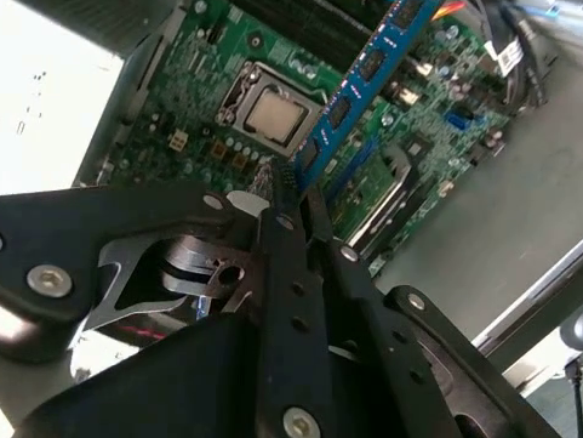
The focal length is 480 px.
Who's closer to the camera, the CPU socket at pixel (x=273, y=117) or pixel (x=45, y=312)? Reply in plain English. Of the CPU socket at pixel (x=273, y=117) and pixel (x=45, y=312), the camera is closer to pixel (x=45, y=312).
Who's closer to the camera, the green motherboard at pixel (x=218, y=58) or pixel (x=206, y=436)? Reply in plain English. Of the green motherboard at pixel (x=218, y=58) and pixel (x=206, y=436), the camera is closer to pixel (x=206, y=436).
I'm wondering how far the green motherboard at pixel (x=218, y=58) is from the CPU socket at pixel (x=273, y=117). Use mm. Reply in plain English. Measured in 3D, the distance from the CPU socket at pixel (x=273, y=117) to the green motherboard at pixel (x=218, y=58) is 56mm.
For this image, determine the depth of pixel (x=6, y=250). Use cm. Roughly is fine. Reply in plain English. Along the camera's viewing axis, pixel (x=6, y=250) is 7cm out.
